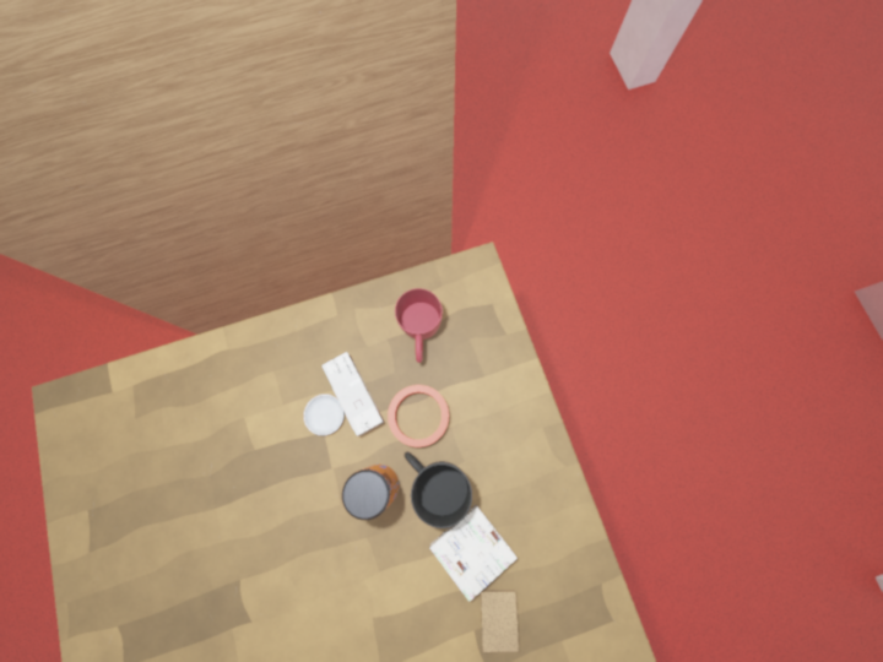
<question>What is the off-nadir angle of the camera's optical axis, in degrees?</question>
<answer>14</answer>
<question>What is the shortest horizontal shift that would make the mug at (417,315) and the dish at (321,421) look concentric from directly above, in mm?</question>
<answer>225</answer>
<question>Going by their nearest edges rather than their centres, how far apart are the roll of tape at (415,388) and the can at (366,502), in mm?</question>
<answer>44</answer>
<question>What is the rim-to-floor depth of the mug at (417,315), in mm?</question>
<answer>63</answer>
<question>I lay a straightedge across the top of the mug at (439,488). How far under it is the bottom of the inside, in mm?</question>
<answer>84</answer>
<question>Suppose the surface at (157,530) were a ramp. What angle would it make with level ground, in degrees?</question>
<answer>0</answer>
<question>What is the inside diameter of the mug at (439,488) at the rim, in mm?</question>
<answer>84</answer>
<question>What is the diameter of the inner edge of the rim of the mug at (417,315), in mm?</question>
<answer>74</answer>
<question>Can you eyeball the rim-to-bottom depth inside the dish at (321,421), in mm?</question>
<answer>12</answer>
